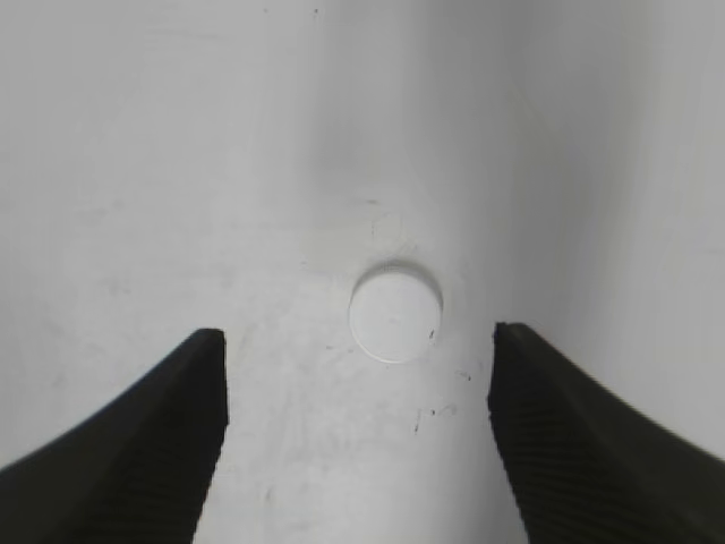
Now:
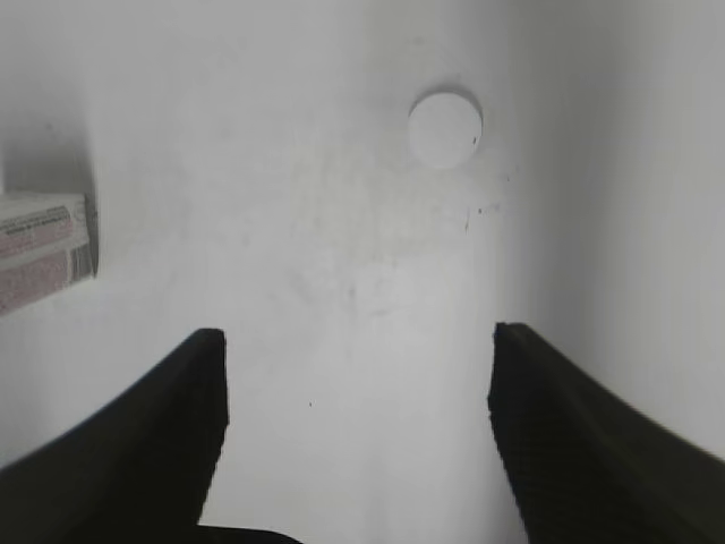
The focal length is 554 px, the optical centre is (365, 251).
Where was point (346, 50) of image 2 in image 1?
[278, 208]
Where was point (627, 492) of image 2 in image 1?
on the gripper
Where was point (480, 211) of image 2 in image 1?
[434, 412]
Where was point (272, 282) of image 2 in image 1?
hidden
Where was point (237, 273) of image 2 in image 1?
hidden
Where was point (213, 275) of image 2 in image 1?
hidden
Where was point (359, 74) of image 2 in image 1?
[294, 238]
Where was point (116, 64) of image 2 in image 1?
out of view
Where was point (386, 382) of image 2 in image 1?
out of view
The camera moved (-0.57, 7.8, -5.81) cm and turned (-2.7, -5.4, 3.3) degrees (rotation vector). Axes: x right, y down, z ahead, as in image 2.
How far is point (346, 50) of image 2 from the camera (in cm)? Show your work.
Match in image 1: (278, 208)
Lens distortion: small
Without the rotation = (278, 208) rotated by (2.7, 5.4, -3.3) degrees = (328, 186)
Shift in y = 186 - 50 = 136 px
Pixels from centre = 186 - 251 = -65 px
Depth = (focal length * move down - pixels from centre * move ahead) / shift = (554 * 7.8 - (-65) * (-5.81)) / 136 = (4321.2 - 377.65) / 136 = 3943.55 / 136 = 29.0 cm
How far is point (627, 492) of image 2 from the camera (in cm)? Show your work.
Match in image 1: it moves with the camera, so can't triangulate
Depth by eye ~ 6.5 cm
